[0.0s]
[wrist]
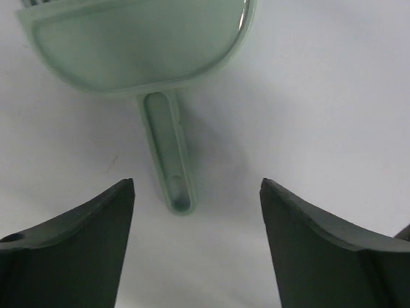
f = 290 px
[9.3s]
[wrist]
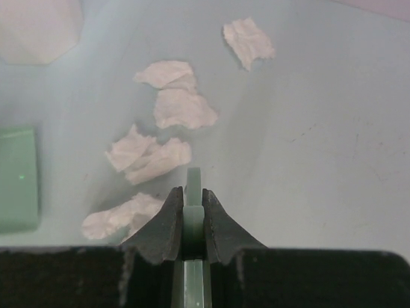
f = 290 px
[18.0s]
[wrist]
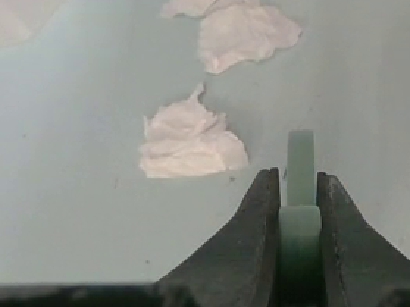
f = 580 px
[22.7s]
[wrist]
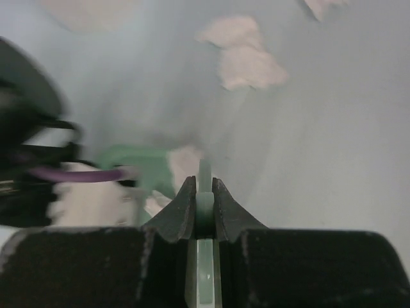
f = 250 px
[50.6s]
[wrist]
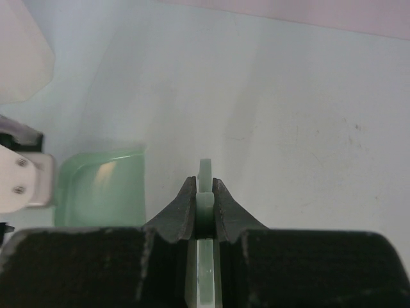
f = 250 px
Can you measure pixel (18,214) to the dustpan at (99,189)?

About 12.7 cm

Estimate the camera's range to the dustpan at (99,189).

About 39.6 cm

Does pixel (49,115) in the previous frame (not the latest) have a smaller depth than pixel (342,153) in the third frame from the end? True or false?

True

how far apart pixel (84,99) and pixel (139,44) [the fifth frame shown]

About 16.0 cm

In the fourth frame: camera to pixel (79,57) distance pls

About 40.5 cm

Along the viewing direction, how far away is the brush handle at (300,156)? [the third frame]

About 13.5 cm

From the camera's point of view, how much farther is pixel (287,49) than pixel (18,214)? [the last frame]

About 12.1 cm

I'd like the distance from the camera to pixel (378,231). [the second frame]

About 39.0 cm

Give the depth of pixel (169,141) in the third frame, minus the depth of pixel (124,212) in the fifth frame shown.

11.7 cm

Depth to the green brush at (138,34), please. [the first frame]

About 14.5 cm

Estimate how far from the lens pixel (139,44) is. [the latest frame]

About 51.0 cm

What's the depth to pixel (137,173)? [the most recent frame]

About 40.6 cm

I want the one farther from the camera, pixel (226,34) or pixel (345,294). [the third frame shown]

Pixel (226,34)

